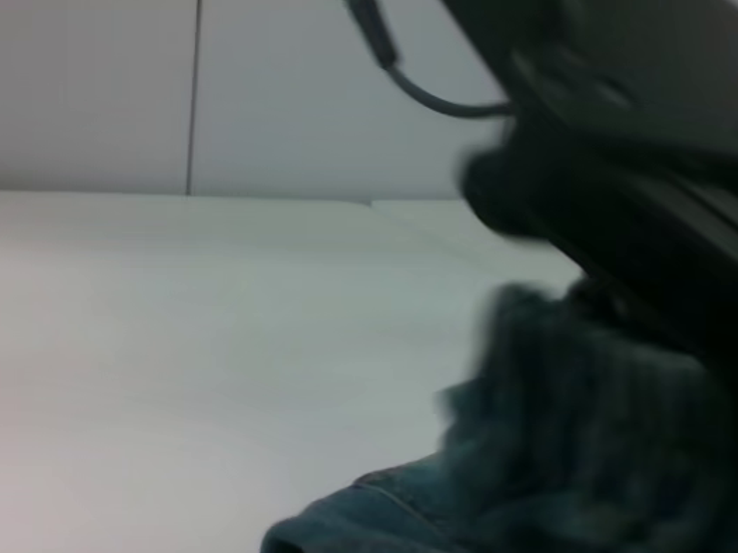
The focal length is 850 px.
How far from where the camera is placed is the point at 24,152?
2.625ft

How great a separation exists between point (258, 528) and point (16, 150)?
0.568 metres

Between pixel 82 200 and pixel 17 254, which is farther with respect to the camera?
pixel 82 200

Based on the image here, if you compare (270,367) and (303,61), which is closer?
(270,367)

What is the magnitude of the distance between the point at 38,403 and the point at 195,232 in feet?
1.141

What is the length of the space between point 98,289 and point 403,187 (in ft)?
1.605

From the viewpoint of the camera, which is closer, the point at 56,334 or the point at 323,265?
the point at 56,334

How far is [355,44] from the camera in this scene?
2.977ft

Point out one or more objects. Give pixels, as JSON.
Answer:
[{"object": "gathered denim", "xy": [574, 483]}]

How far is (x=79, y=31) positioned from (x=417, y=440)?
0.538 metres

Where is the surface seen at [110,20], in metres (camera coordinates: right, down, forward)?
(-0.236, -0.234, 0.787)

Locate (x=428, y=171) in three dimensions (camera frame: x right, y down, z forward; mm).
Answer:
(72, -126, 1018)

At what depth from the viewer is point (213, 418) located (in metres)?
0.436

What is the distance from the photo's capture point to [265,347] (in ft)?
1.748

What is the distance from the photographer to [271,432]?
42.9 cm

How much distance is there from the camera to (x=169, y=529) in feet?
1.130

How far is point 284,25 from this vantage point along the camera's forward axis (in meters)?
0.863

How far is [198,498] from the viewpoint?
0.367 meters
